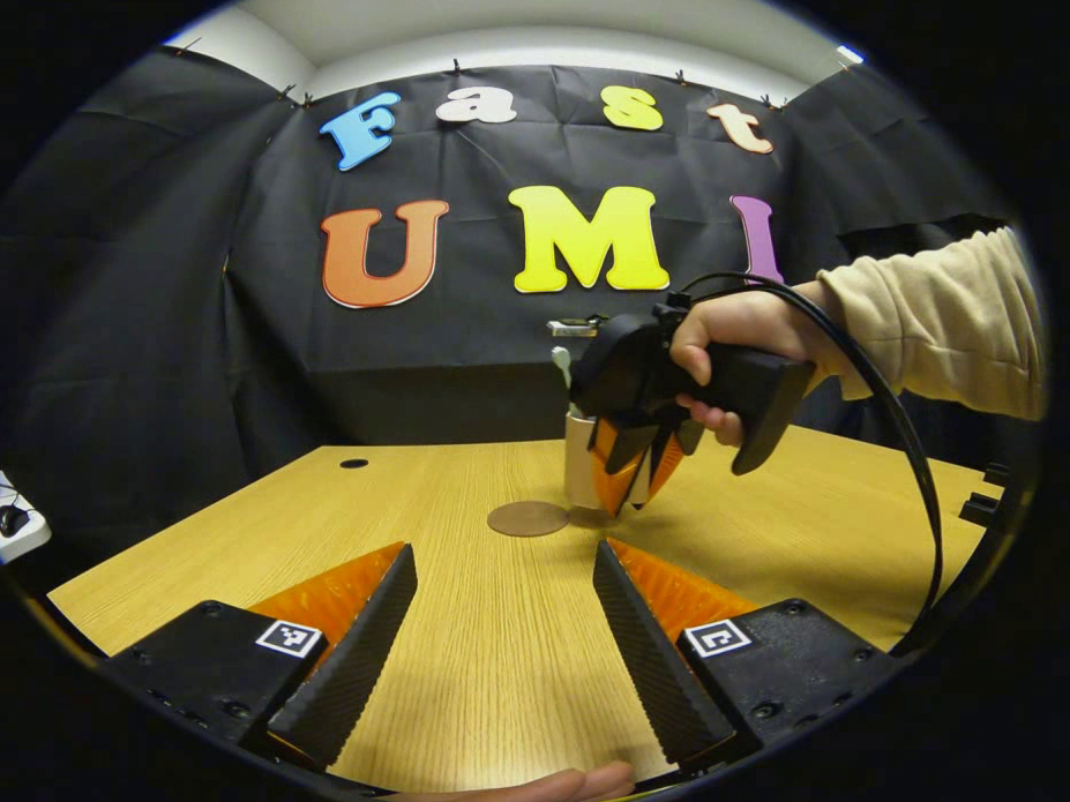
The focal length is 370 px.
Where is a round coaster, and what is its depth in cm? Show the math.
Pixel: (528, 519)
Endpoints: (487, 518), (568, 518)
Size in the image = 568 - 487 = 81 px
Actual size: about 8.9 cm
Depth = focal length * actual size / size in the image = 370 * 8.9 / 81 = 40.7 cm
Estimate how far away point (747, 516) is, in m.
0.327
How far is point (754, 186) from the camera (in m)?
0.694
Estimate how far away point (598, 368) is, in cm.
22.7
